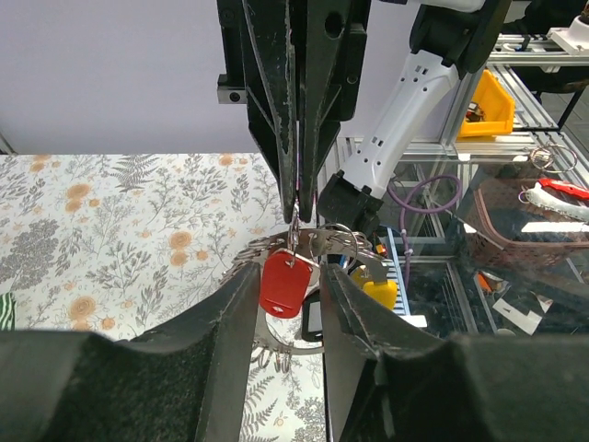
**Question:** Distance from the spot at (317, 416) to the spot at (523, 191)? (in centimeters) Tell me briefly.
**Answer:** That's roughly 59.2 centimetres.

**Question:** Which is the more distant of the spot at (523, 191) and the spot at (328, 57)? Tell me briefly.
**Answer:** The spot at (523, 191) is further.

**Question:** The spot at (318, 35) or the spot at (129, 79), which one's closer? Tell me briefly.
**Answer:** It looks like the spot at (318, 35) is nearer.

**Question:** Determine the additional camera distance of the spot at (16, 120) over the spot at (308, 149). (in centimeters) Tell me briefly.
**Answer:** Around 63.3 centimetres deeper.

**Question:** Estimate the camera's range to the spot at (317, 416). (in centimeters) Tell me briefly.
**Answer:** Roughly 44.7 centimetres.

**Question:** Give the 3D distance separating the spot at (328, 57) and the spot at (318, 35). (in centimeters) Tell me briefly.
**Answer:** About 0.9 centimetres, straight-line.

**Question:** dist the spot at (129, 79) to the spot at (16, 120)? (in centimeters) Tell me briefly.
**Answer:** They're about 29.8 centimetres apart.

